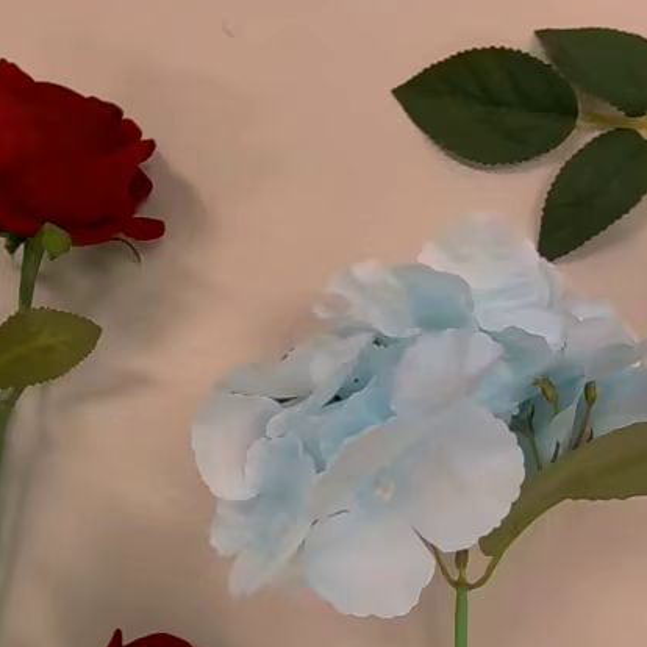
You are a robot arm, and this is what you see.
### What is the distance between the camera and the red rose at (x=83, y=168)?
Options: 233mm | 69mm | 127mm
233mm

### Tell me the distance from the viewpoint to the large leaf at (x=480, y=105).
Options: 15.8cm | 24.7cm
24.7cm

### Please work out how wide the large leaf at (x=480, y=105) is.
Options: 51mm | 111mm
51mm

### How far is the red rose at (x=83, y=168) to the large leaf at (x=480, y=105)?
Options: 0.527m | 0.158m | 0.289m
0.158m

